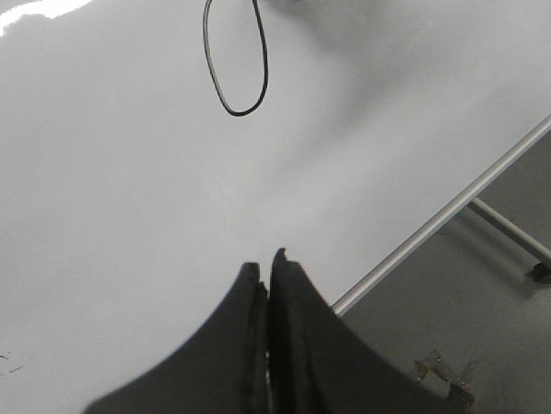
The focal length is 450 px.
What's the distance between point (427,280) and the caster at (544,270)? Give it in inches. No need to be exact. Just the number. 13
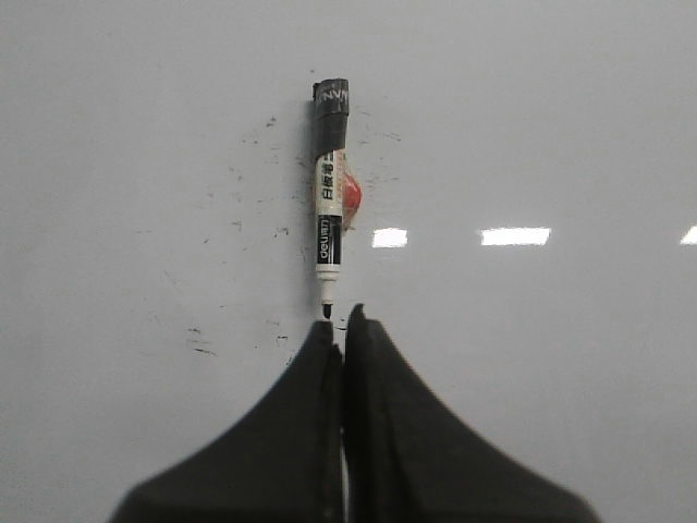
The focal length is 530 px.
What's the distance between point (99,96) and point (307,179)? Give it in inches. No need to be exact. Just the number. 6
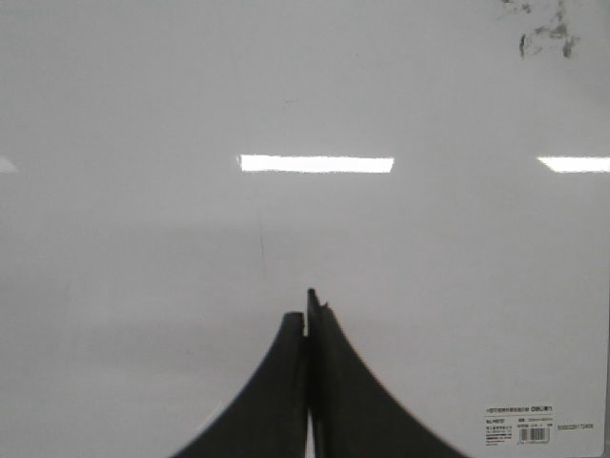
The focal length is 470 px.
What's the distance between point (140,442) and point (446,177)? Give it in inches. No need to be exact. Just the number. 11
